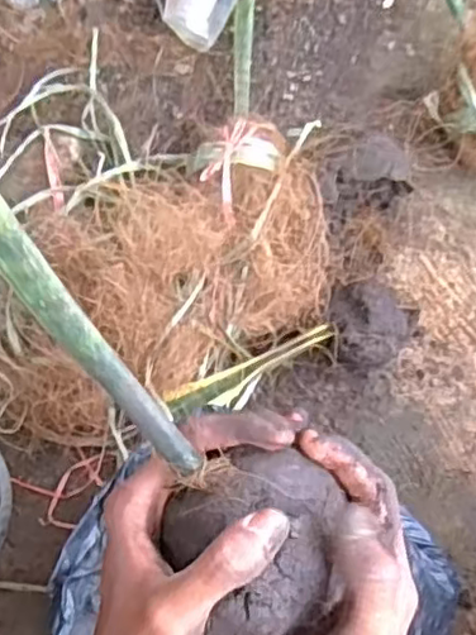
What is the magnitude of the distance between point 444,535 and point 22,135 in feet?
1.860

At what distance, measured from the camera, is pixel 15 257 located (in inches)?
11.27

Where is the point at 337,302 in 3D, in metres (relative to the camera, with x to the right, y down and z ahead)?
(0.085, -0.010, 0.694)

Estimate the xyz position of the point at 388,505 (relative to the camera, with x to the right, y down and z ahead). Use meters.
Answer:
(0.062, 0.078, 0.318)

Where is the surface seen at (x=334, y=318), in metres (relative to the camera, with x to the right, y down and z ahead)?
(0.083, 0.004, 0.689)

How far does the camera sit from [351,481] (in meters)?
0.318

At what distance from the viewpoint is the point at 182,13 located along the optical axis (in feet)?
2.705

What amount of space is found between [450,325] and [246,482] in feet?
1.599

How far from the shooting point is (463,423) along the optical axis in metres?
0.704

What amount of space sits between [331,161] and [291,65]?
181mm

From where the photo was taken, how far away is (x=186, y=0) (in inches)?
32.48

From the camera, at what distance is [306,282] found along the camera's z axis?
2.203 feet

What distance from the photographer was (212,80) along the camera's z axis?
0.837m

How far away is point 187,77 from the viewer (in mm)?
845

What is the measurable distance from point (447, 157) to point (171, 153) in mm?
269

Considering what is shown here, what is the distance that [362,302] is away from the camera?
0.683 m

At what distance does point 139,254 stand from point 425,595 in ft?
1.117

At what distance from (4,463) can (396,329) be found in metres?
0.362
